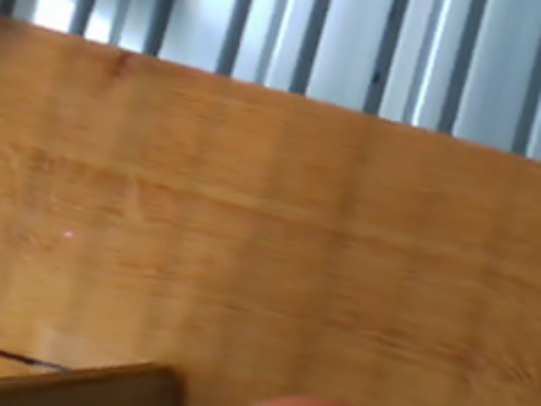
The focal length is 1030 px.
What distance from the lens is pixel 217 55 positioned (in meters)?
0.541

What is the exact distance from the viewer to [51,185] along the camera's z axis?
0.537 metres

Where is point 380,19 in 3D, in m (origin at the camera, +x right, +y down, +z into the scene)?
(0.058, -0.097, 0.539)

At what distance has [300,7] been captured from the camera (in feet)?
1.778

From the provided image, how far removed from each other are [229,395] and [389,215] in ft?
0.401

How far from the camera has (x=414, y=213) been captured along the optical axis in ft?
1.729

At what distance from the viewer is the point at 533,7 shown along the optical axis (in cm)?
53.6

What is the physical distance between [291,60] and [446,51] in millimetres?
82

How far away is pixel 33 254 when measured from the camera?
0.534 m

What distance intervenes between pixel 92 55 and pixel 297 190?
0.128 meters

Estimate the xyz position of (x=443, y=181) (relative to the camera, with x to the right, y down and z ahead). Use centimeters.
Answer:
(9.0, -1.1, 52.8)

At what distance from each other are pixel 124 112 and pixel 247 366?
0.477 feet

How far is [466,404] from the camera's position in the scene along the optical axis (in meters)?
0.517

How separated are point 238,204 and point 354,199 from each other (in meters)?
0.060

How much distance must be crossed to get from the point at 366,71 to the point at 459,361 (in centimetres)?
15.7

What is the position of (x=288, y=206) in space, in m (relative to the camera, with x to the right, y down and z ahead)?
(0.009, 0.002, 0.530)

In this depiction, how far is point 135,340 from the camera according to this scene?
52.8 cm

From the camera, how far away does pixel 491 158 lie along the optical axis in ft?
1.731
